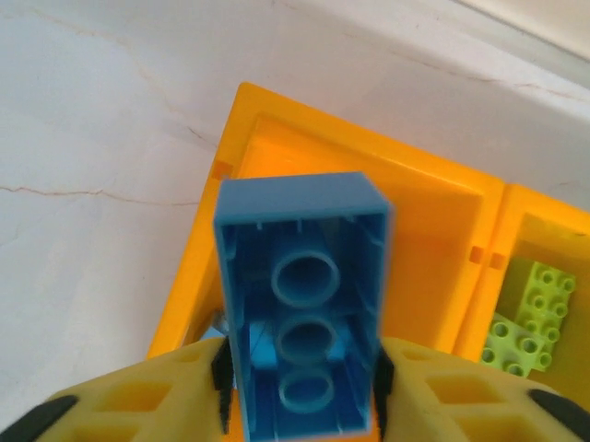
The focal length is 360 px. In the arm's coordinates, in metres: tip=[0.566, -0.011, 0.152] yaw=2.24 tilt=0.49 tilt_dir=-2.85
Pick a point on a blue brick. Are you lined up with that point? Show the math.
Blue brick: pixel (300, 267)
Spot straight below the gripper: (301, 355)
Gap right in the image ≈ -0.001 m
Gap up in the image ≈ 0.024 m
Image right, in the arm's axes = (cos(yaw), sin(yaw)) = (cos(2.24), sin(2.24)) = (-0.620, 0.784)
Image up, in the arm's axes = (-sin(yaw), cos(yaw)) = (-0.784, -0.620)
Move = gap right × image right + gap up × image up = -0.001 × (-0.620, 0.784) + 0.024 × (-0.784, -0.620) = (-0.018, -0.016) m
New position = tip + move = (0.566, -0.011) + (-0.018, -0.016) = (0.548, -0.027) m
Length of the move = √((-0.018)² + (-0.016)²) = 0.024 m
Lined up (within 0.02 m)? 0.024 ≥ 0.02, so no
